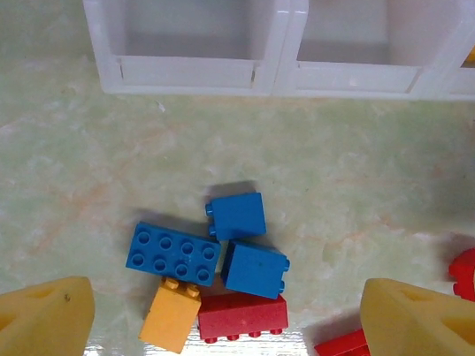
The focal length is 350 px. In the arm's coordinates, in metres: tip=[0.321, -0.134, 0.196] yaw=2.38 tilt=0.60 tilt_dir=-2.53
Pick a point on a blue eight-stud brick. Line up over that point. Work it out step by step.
Blue eight-stud brick: pixel (172, 253)
Spot straight below the gripper: (197, 220)
Error right in the picture ≈ -0.018 m
Error up in the picture ≈ -0.023 m
Picture right, in the arm's axes = (cos(yaw), sin(yaw)) = (cos(2.38), sin(2.38)) = (-0.724, 0.690)
Picture up, in the arm's axes = (-sin(yaw), cos(yaw)) = (-0.690, -0.724)
Move = error right × picture right + error up × picture up = -0.018 × (-0.724, 0.690) + (-0.023) × (-0.690, -0.724) = (0.029, 0.004) m
Target = tip + move = (0.321, -0.134) + (0.029, 0.004) = (0.350, -0.130) m
Distance to move = √(0.029² + 0.004²) = 0.029 m
Lined up before moving (within 0.02 m)? 0.029 ≥ 0.02, so no
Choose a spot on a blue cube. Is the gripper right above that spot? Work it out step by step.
Blue cube: pixel (235, 216)
Spot straight below the gripper: (197, 220)
Error right in the picture ≈ 0.028 m
Error up in the picture ≈ 0.004 m
Picture right, in the arm's axes = (cos(yaw), sin(yaw)) = (cos(2.38), sin(2.38)) = (-0.724, 0.690)
Picture up, in the arm's axes = (-sin(yaw), cos(yaw)) = (-0.690, -0.724)
Move = error right × picture right + error up × picture up = 0.028 × (-0.724, 0.690) + 0.004 × (-0.690, -0.724) = (-0.023, 0.016) m
Target = tip + move = (0.321, -0.134) + (-0.023, 0.016) = (0.298, -0.118) m
Distance to move = √((-0.023)² + 0.016²) = 0.028 m
Lined up (within 0.02 m)? 0.028 ≥ 0.02, so no
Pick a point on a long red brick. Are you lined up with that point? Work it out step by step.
Long red brick: pixel (242, 317)
Spot straight below the gripper: (197, 220)
Error right in the picture ≈ 0.032 m
Error up in the picture ≈ -0.066 m
Picture right, in the arm's axes = (cos(yaw), sin(yaw)) = (cos(2.38), sin(2.38)) = (-0.724, 0.690)
Picture up, in the arm's axes = (-sin(yaw), cos(yaw)) = (-0.690, -0.724)
Move = error right × picture right + error up × picture up = 0.032 × (-0.724, 0.690) + (-0.066) × (-0.690, -0.724) = (0.022, 0.070) m
Target = tip + move = (0.321, -0.134) + (0.022, 0.070) = (0.343, -0.064) m
Distance to move = √(0.022² + 0.070²) = 0.073 m
Lined up (within 0.02 m)? 0.073 ≥ 0.02, so no
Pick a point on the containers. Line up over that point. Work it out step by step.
Containers: pixel (188, 72)
Spot straight below the gripper: (197, 220)
Error right in the picture ≈ -0.010 m
Error up in the picture ≈ 0.104 m
Picture right, in the arm's axes = (cos(yaw), sin(yaw)) = (cos(2.38), sin(2.38)) = (-0.724, 0.690)
Picture up, in the arm's axes = (-sin(yaw), cos(yaw)) = (-0.690, -0.724)
Move = error right × picture right + error up × picture up = -0.010 × (-0.724, 0.690) + 0.104 × (-0.690, -0.724) = (-0.065, -0.082) m
Target = tip + move = (0.321, -0.134) + (-0.065, -0.082) = (0.256, -0.216) m
Distance to move = √((-0.065)² + (-0.082)²) = 0.105 m
Lined up before moving (within 0.02 m)? 0.105 ≥ 0.02, so no
